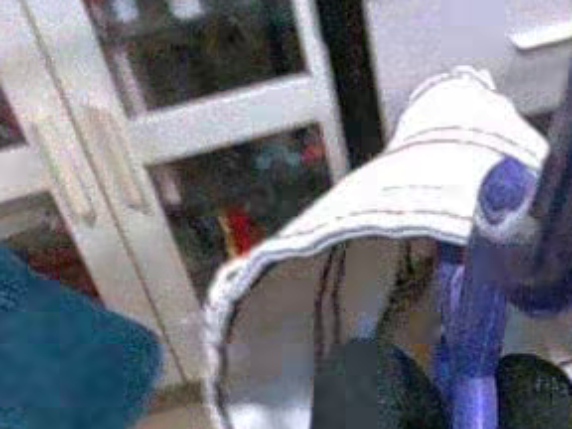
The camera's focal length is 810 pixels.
- Please determine whether the spot at pixel x=102, y=128 is closer to the camera than the spot at pixel x=320, y=286.
1. No 2. Yes
- 1
- Tell me the distance between the camera and the spot at pixel x=237, y=207.
1. 32.8 cm 2. 17.8 cm 3. 111.4 cm 4. 60.5 cm
- 3
- Report the depth difference of the spot at pixel x=211, y=64 with respect to the spot at pixel x=4, y=338.
1. 106.1 cm 2. 24.7 cm 3. 12.0 cm 4. 51.3 cm
- 4
- How far is it from the spot at pixel x=211, y=64 over to the spot at pixel x=102, y=128?
1. 15.3 cm 2. 24.4 cm
- 1
- Is the spot at pixel x=46, y=76 located more distant from the camera compared to the spot at pixel x=86, y=398?
1. Yes 2. No
- 1
- Distance, the spot at pixel x=320, y=286 to the spot at pixel x=86, y=398?
1. 96.9 cm 2. 21.0 cm 3. 45.1 cm 4. 208.3 cm
- 3
